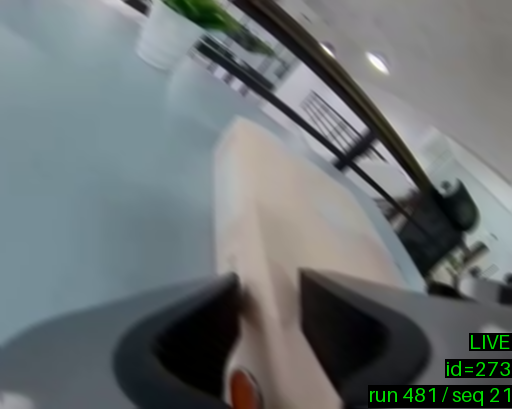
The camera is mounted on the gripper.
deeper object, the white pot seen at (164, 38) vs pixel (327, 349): the white pot seen at (164, 38)
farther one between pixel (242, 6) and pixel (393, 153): pixel (393, 153)
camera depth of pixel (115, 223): 5.1 inches
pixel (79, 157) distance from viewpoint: 5.2 inches
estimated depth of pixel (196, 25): 9.7 inches
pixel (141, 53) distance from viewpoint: 10.9 inches
